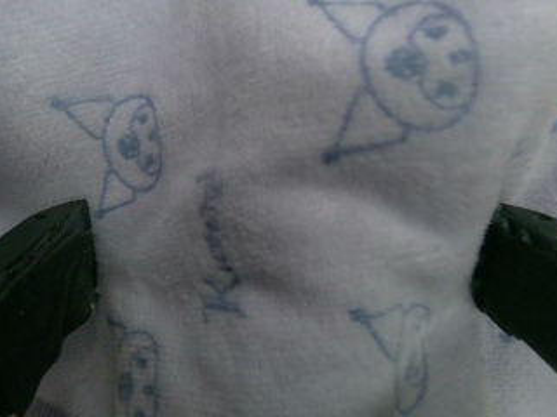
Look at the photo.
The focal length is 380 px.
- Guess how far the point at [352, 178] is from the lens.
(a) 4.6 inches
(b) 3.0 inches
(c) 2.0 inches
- b
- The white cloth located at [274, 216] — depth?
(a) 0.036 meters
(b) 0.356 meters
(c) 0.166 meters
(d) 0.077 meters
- d
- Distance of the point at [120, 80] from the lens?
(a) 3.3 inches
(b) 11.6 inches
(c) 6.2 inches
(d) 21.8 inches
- a
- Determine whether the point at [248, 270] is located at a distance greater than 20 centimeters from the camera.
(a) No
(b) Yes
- a
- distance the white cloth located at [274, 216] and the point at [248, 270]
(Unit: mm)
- 14 millimeters
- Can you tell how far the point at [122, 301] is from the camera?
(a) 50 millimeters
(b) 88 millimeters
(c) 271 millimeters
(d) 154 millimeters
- b
